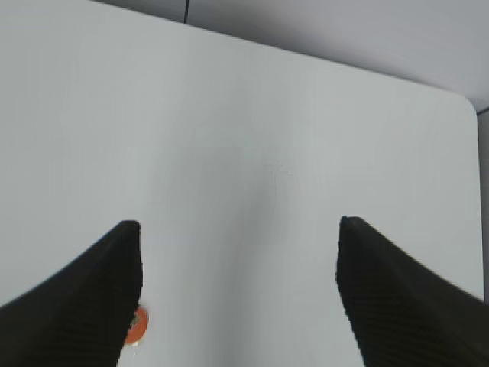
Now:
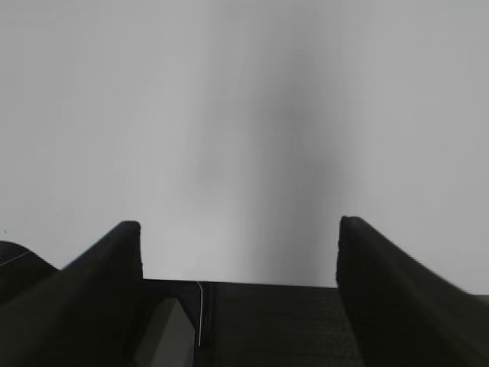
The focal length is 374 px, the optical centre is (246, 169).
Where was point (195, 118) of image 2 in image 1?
out of view
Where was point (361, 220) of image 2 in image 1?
on the gripper
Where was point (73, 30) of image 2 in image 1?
out of view
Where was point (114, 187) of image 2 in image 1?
out of view
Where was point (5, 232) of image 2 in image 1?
out of view
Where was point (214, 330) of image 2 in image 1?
out of view
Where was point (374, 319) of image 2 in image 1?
on the gripper
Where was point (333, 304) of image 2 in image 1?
out of view
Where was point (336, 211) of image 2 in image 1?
out of view
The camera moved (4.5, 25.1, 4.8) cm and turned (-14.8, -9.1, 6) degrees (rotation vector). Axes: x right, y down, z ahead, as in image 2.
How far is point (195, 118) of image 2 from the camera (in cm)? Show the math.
Match in image 1: out of view, so can't triangulate
Estimated depth ~ 29.8 cm
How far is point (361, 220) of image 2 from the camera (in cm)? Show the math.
Match in image 1: it moves with the camera, so can't triangulate
Estimated depth ~ 11.5 cm
